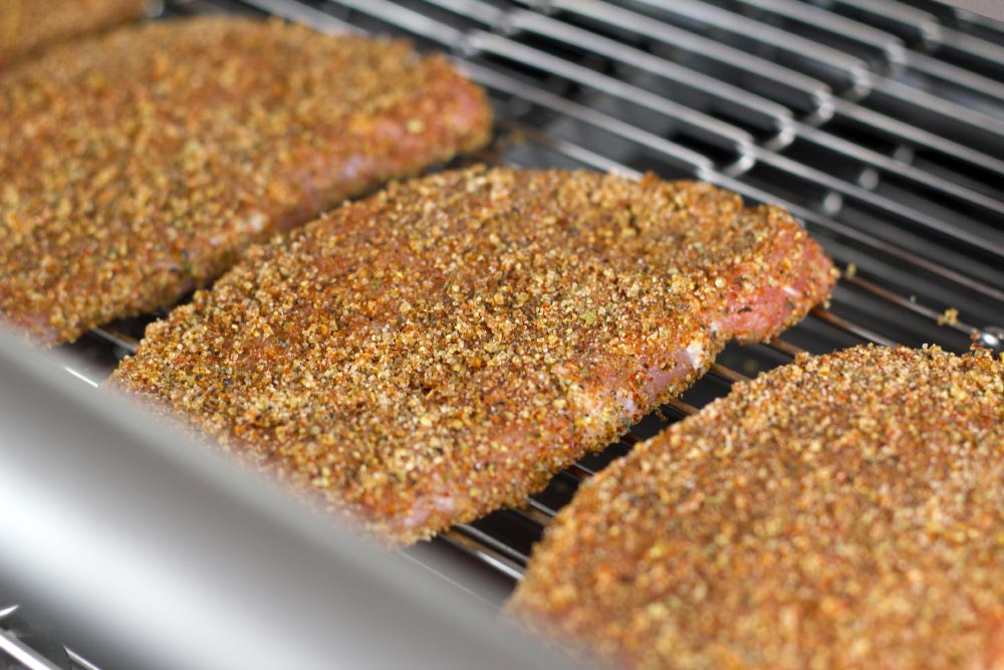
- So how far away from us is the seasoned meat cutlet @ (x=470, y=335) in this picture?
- 28.7 cm
